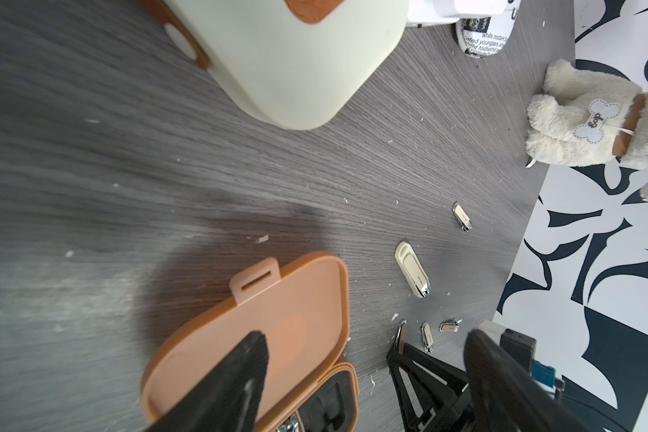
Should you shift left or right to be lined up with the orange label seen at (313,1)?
Left.
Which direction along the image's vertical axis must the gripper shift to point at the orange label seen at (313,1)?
Up.
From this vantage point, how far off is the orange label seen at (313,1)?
About 10.0 cm.
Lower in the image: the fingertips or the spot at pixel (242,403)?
The spot at pixel (242,403).
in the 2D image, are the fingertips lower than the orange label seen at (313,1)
Yes.
